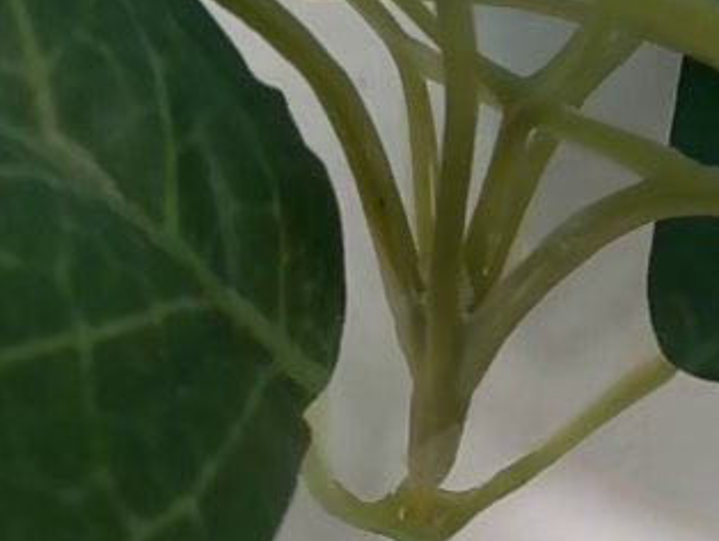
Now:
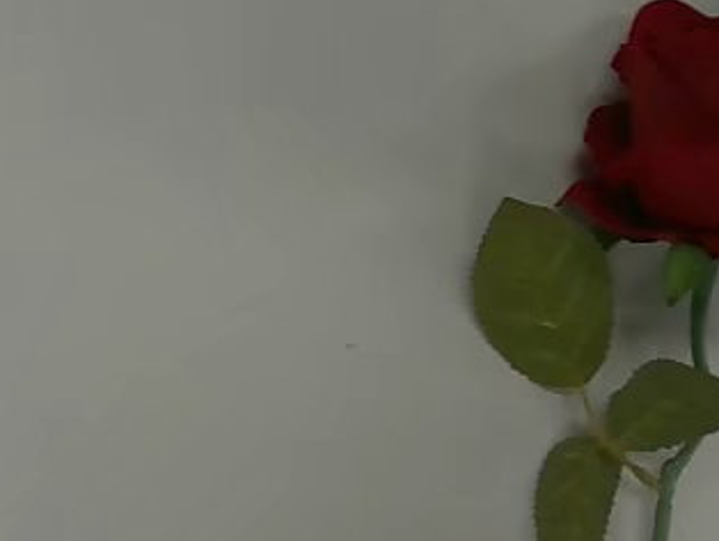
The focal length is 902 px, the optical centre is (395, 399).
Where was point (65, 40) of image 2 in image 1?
out of view
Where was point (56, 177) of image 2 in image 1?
out of view
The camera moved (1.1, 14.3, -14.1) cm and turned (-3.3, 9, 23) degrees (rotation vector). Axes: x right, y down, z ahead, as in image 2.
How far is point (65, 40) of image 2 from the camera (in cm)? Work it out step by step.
In image 1: out of view, so can't triangulate
Depth ≈ 22.7 cm
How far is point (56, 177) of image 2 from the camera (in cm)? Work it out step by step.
In image 1: out of view, so can't triangulate
Depth ≈ 23.3 cm
